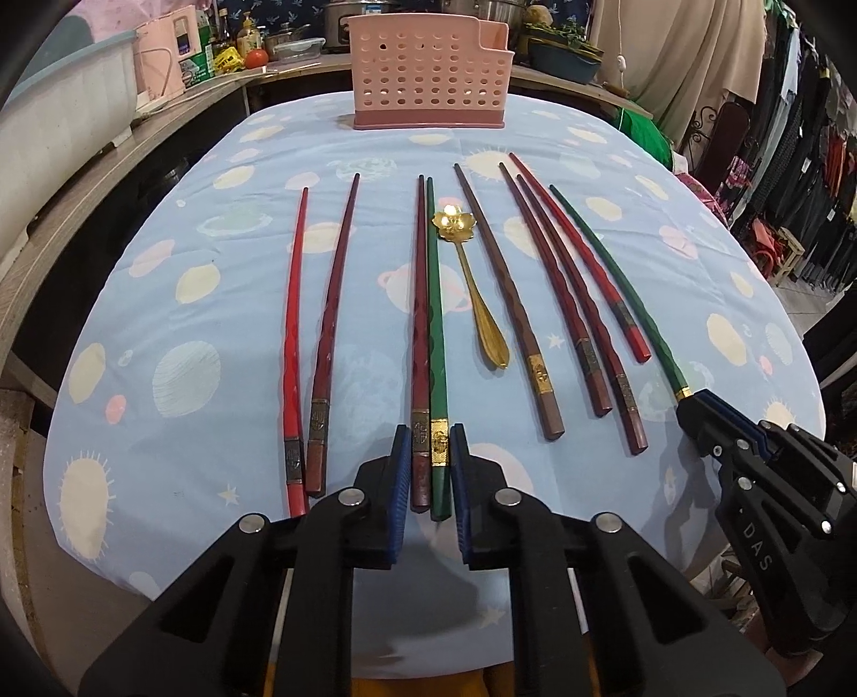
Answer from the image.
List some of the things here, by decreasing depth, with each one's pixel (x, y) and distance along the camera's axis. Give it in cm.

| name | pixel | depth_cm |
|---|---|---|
| gold flower spoon | [455, 226] | 19.7 |
| red chopstick | [632, 333] | 16.1 |
| brown chopstick | [598, 390] | 14.0 |
| brown chopstick | [630, 417] | 13.3 |
| brown chopstick | [550, 417] | 13.2 |
| red chopstick | [421, 460] | 12.2 |
| red chopstick | [315, 478] | 11.5 |
| red chopstick | [297, 500] | 10.9 |

